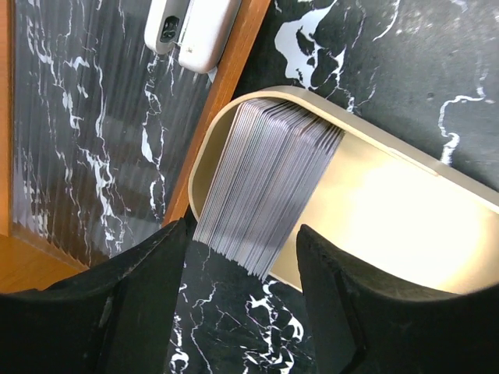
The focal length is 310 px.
<question>How far is the fingertip position from the tan dish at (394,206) in inches?</question>
<answer>About 4.1 inches.</answer>
